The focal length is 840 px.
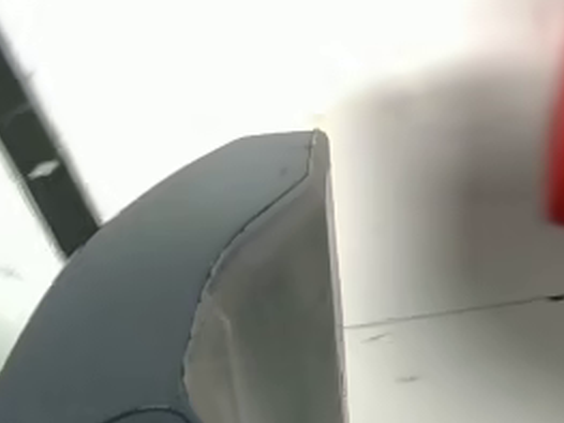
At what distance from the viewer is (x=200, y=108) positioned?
21.7 cm

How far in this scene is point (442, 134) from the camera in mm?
203

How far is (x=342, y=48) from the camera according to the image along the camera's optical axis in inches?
7.83

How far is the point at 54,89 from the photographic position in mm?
226

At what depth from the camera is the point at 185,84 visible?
0.215 meters

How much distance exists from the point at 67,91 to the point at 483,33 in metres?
0.110

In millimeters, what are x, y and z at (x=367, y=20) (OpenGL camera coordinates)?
(20, 44, -194)

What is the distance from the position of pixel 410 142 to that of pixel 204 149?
55 millimetres

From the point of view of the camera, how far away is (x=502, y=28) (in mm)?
186

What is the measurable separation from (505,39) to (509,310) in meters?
0.074

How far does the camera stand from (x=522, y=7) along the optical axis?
0.183 metres

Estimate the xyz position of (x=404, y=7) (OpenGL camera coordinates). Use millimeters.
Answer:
(28, 46, -190)

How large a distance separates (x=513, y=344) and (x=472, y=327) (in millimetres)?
12

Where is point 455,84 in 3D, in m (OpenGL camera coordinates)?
(0.041, 0.030, -0.196)

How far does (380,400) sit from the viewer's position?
0.249 m

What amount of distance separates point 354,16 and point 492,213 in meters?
0.060

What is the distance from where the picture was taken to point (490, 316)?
0.736 ft
